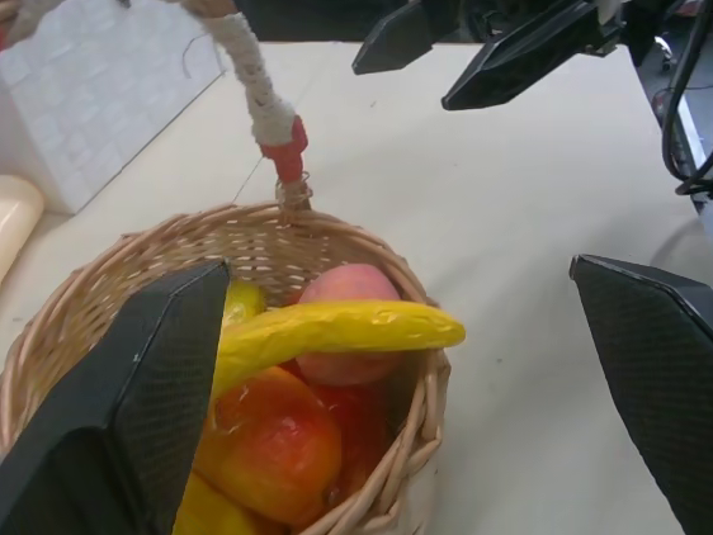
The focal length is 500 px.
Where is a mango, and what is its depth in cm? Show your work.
Pixel: (270, 445)
Endpoints: (243, 503), (307, 387)
Size in the image = sqrt((307 - 243)^2 + (503 - 387)^2) = 132 px
True size: about 5.2 cm
Depth = focal length * true size / size in the image = 500 * 5.2 / 132 = 19.7 cm
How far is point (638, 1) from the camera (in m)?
0.224
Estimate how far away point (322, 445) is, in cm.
19.9
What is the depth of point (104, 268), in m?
0.271
